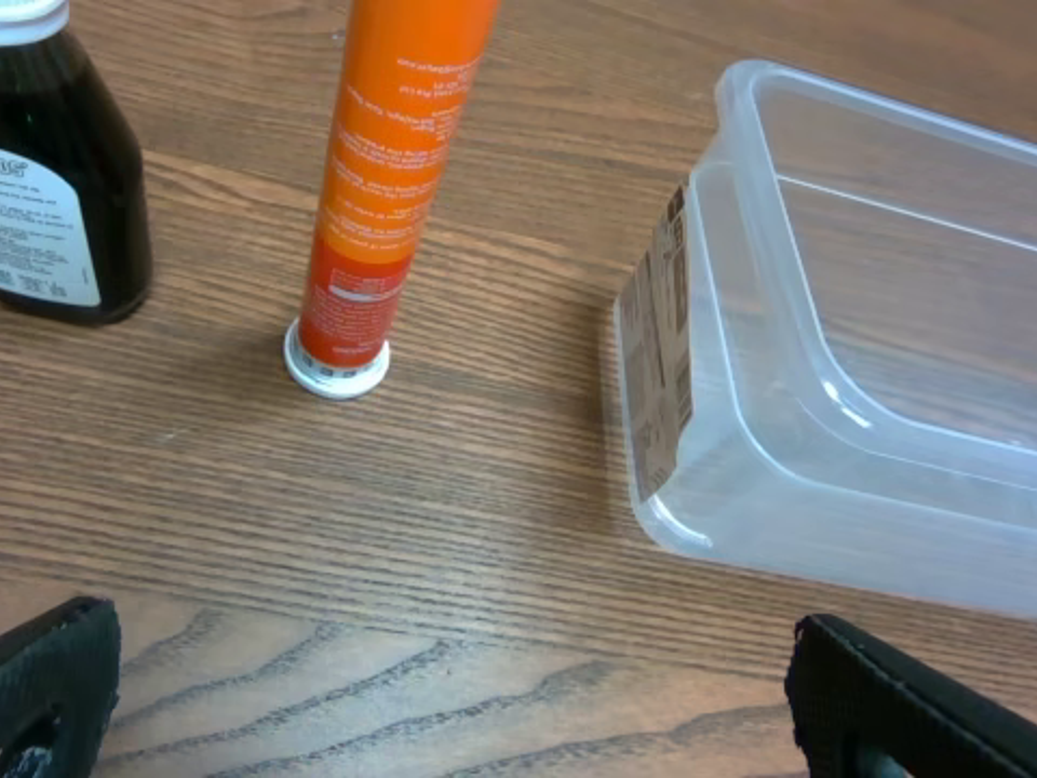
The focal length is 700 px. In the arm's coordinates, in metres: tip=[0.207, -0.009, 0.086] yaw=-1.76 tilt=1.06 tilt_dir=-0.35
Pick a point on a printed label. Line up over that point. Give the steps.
Printed label: at (9, 202)
Spot straight below the gripper: (337, 733)
Gap right in the picture ≈ -0.098 m
Gap up in the picture ≈ 0.107 m
Picture right, in the arm's axes = (cos(yaw), sin(yaw)) = (cos(-1.76), sin(-1.76)) = (-0.188, -0.982)
Picture up, in the arm's axes = (-sin(yaw), cos(yaw)) = (0.982, -0.188)
Move = gap right × picture right + gap up × picture up = -0.098 × (-0.188, -0.982) + 0.107 × (0.982, -0.188) = (0.123, 0.076) m
Target = tip + move = (0.207, -0.009) + (0.123, 0.076) = (0.330, 0.067) m
Distance to move = √(0.123² + 0.076²) = 0.145 m
Already lined up (within 0.02 m)? 0.145 ≥ 0.02, so no
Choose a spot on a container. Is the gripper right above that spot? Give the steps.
Container: at (904, 461)
Spot straight below the gripper: (337, 733)
Gap right in the picture ≈ 0.103 m
Gap up in the picture ≈ 0.045 m
Picture right, in the arm's axes = (cos(yaw), sin(yaw)) = (cos(-1.76), sin(-1.76)) = (-0.188, -0.982)
Picture up, in the arm's axes = (-sin(yaw), cos(yaw)) = (0.982, -0.188)
Move = gap right × picture right + gap up × picture up = 0.103 × (-0.188, -0.982) + 0.045 × (0.982, -0.188) = (0.025, -0.110) m
Target = tip + move = (0.207, -0.009) + (0.025, -0.110) = (0.232, -0.119) m
Distance to move = √(0.025² + (-0.110)²) = 0.113 m
Lined up (within 0.02 m)? 0.113 ≥ 0.02, so no
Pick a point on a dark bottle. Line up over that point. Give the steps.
Dark bottle: at (24, 141)
Spot straight below the gripper: (337, 733)
Gap right in the picture ≈ -0.091 m
Gap up in the picture ≈ 0.109 m
Picture right, in the arm's axes = (cos(yaw), sin(yaw)) = (cos(-1.76), sin(-1.76)) = (-0.188, -0.982)
Picture up, in the arm's axes = (-sin(yaw), cos(yaw)) = (0.982, -0.188)
Move = gap right × picture right + gap up × picture up = -0.091 × (-0.188, -0.982) + 0.109 × (0.982, -0.188) = (0.124, 0.069) m
Target = tip + move = (0.207, -0.009) + (0.124, 0.069) = (0.331, 0.060) m
Distance to move = √(0.124² + 0.069²) = 0.142 m
Already lined up (within 0.02 m)? 0.142 ≥ 0.02, so no
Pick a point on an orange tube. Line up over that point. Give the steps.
Orange tube: at (418, 42)
Spot straight below the gripper: (337, 733)
Gap right in the picture ≈ -0.012 m (measured in the arm's xy plane; from this camera angle, the point appears right of the landing spot)
Gap up in the picture ≈ 0.101 m
Picture right, in the arm's axes = (cos(yaw), sin(yaw)) = (cos(-1.76), sin(-1.76)) = (-0.188, -0.982)
Picture up, in the arm's axes = (-sin(yaw), cos(yaw)) = (0.982, -0.188)
Move = gap right × picture right + gap up × picture up = -0.012 × (-0.188, -0.982) + 0.101 × (0.982, -0.188) = (0.101, -0.007) m
Target = tip + move = (0.207, -0.009) + (0.101, -0.007) = (0.308, -0.016) m
Distance to move = √(0.101² + (-0.007)²) = 0.101 m
Already lined up (within 0.02 m)? 0.101 ≥ 0.02, so no
